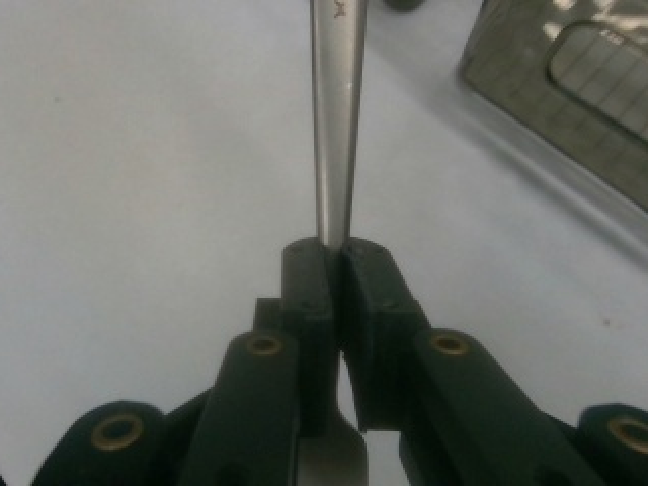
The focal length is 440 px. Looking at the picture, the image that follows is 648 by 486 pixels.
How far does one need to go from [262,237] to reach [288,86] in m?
0.08

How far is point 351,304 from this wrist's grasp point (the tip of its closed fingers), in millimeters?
26

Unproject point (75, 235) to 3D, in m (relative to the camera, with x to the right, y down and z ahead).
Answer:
(-0.115, -0.003, 0.195)

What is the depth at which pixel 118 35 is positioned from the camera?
0.22 meters

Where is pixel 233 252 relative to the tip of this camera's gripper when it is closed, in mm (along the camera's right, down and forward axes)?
(-41, -5, 80)

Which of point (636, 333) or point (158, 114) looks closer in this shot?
point (636, 333)

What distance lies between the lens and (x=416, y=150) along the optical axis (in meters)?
0.20

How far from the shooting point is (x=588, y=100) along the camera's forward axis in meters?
0.17

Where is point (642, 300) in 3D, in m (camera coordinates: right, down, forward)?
(0.128, 0.023, 0.186)

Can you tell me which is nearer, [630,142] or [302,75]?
[630,142]

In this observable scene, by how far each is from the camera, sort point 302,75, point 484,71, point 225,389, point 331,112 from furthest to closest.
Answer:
point 302,75, point 484,71, point 331,112, point 225,389

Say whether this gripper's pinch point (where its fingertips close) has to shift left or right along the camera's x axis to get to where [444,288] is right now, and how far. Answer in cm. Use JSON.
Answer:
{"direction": "right", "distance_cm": 4.9}

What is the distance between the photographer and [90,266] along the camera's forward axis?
0.626 feet

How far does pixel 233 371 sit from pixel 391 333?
2.8 cm

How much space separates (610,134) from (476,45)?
6.2 cm

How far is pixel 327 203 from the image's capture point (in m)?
0.09

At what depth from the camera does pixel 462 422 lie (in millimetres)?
56

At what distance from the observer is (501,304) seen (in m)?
0.19

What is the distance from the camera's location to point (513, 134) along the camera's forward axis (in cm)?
20.5

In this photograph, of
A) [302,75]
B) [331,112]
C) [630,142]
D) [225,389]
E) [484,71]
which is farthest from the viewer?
[302,75]

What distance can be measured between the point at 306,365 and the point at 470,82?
17.2 cm

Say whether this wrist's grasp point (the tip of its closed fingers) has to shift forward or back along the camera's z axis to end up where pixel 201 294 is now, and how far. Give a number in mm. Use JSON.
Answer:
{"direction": "forward", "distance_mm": 75}

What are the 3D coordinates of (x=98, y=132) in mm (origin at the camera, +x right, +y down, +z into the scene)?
(-111, -54, 208)

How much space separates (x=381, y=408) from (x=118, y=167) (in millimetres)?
178

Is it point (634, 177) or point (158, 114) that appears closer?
point (634, 177)

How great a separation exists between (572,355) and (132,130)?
8.57 inches

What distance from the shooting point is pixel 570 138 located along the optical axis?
0.619 feet
